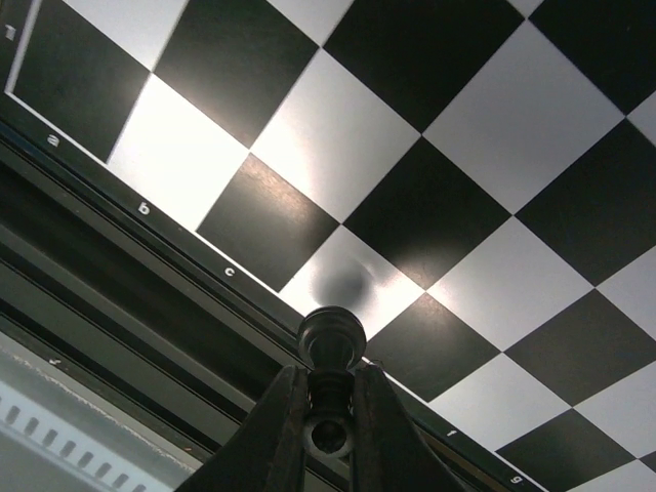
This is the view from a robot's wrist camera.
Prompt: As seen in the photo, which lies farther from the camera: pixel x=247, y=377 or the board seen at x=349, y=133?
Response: Pixel x=247, y=377 is the more distant one.

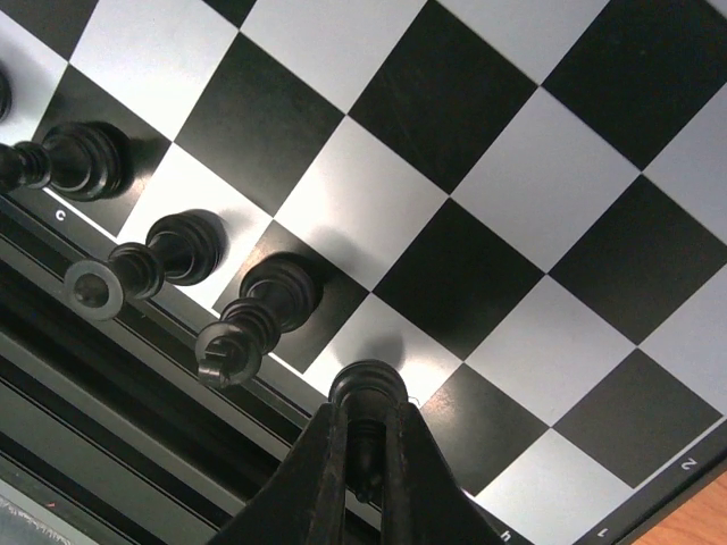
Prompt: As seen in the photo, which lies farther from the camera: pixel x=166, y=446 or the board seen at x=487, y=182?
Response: Pixel x=166, y=446 is the more distant one.

